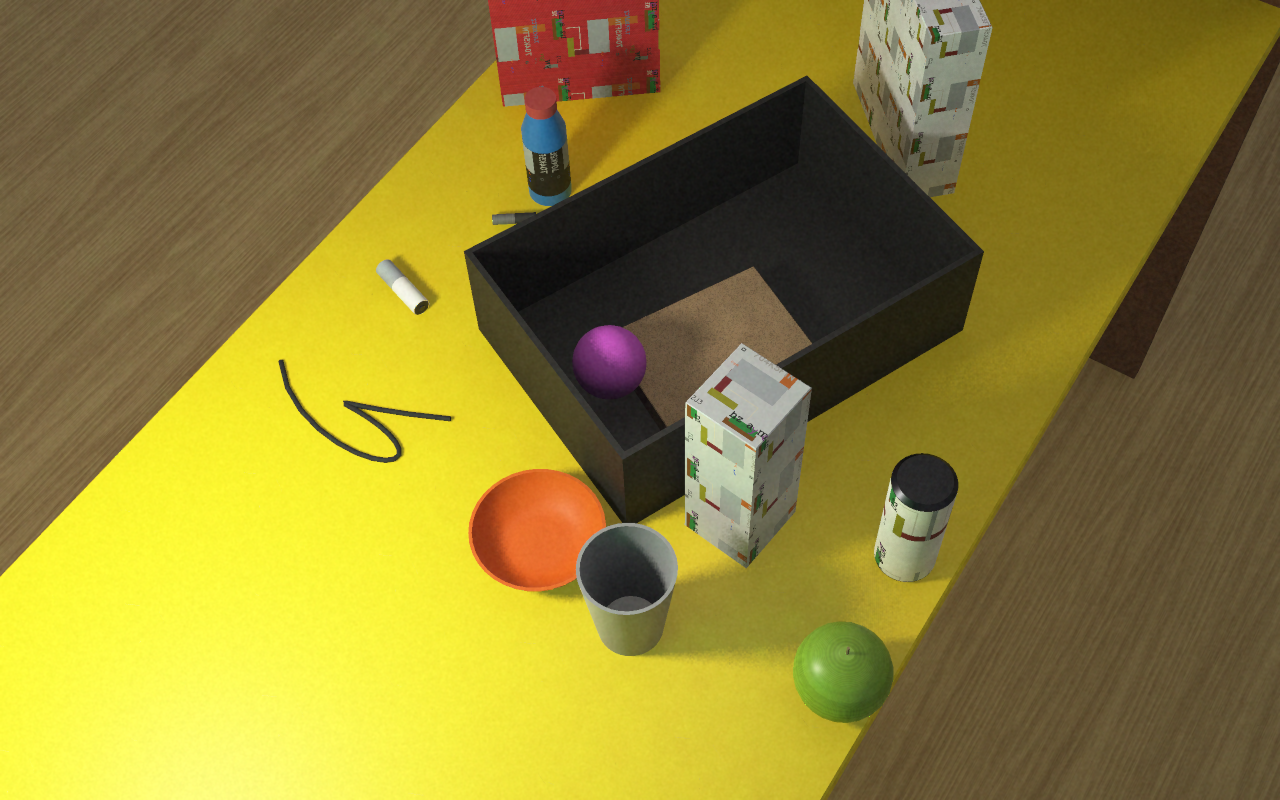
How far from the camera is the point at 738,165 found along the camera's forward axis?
149.1 cm

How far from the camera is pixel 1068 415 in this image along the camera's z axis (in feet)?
7.299

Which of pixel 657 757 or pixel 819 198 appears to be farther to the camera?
pixel 819 198

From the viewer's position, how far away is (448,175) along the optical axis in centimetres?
155.7

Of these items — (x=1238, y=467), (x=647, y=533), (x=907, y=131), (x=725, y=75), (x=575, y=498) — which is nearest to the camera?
(x=647, y=533)

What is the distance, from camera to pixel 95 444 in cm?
223.6

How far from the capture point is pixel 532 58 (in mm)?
1552

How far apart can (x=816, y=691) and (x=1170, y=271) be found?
1115 millimetres

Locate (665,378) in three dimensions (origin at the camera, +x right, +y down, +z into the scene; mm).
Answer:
(23, -20, 1383)

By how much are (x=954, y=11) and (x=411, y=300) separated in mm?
567

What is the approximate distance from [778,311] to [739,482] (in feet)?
0.895

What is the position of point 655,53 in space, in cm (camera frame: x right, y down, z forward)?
(1.6, -35.7, 156.4)

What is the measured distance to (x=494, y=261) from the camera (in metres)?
1.377

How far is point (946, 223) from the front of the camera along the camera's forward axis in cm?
135.7

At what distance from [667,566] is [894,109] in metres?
0.544

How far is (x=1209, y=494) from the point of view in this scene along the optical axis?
2148mm

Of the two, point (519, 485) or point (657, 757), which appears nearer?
point (657, 757)
